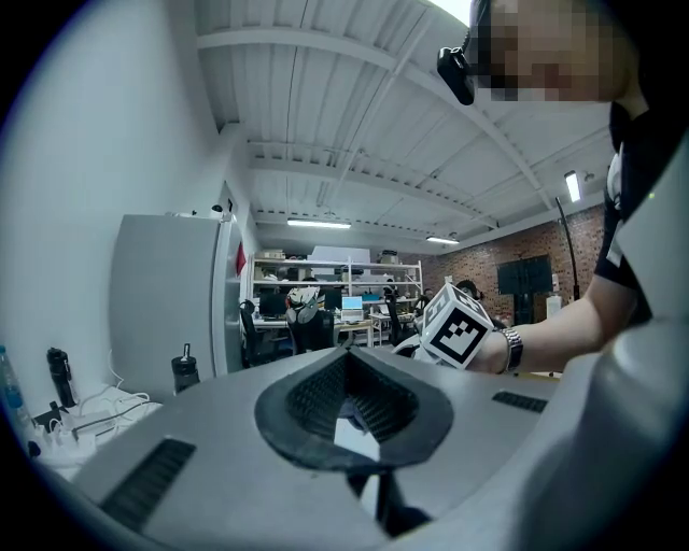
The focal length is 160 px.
What is the distance between the camera and the surface at <435, 272>? Give it in meters.

4.85

In terms of distance to the camera, which is greater: the surface at <197, 268> or the surface at <305, 187>?

surface at <305, 187>

Check whether the distance from the camera to the surface at <312, 194> exceeds 6m. (yes/no)

no

